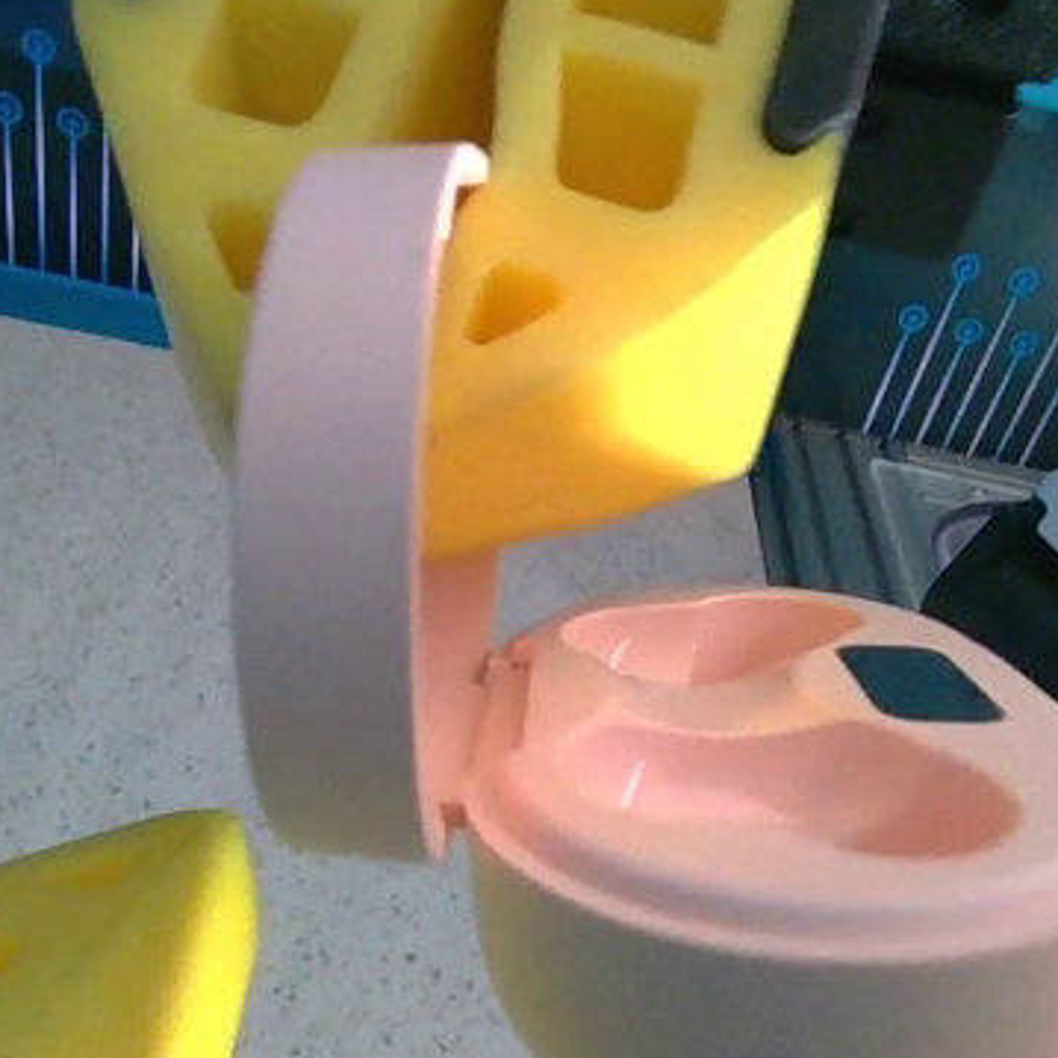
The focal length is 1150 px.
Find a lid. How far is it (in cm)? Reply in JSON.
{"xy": [358, 635], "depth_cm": 4.7}
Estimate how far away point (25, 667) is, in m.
0.438
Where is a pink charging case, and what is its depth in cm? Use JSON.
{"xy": [811, 876], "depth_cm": 5.1}
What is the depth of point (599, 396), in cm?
7.4
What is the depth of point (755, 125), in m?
0.075
